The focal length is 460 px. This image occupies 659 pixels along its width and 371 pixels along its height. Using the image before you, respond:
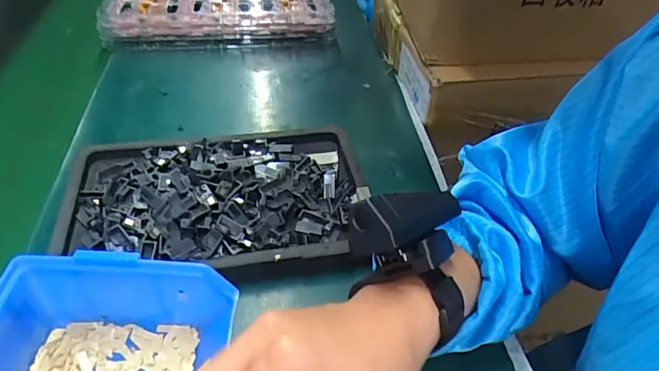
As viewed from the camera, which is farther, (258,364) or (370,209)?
(370,209)

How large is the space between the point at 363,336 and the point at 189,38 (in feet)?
1.600

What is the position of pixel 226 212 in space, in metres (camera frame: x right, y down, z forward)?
(-0.080, 0.021, 0.353)

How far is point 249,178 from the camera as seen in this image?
385 mm

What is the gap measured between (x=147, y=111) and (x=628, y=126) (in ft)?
1.464

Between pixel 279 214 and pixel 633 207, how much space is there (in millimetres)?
234

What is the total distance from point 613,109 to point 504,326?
0.140m

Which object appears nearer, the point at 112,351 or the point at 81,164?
the point at 112,351

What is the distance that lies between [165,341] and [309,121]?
268 millimetres

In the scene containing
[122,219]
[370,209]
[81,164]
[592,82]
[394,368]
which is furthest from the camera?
[81,164]

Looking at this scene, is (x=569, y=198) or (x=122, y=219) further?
(x=122, y=219)

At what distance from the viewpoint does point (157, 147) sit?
41.5 cm

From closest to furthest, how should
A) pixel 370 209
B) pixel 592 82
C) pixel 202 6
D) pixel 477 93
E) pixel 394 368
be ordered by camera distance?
pixel 394 368, pixel 370 209, pixel 592 82, pixel 477 93, pixel 202 6

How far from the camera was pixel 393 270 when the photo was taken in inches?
9.85

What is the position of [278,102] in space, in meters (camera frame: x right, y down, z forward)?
(-0.058, -0.093, 0.514)

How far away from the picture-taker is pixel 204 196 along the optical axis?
0.362m

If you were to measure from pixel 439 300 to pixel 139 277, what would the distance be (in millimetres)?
179

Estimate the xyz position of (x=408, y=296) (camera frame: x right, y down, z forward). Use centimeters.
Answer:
(4.2, 5.9, 24.2)

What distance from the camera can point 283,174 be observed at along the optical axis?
390 millimetres

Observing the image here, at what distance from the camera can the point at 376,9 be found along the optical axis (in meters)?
0.631

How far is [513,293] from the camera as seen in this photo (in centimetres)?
27.6

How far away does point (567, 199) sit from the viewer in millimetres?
292

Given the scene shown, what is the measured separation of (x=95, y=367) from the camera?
0.939 feet
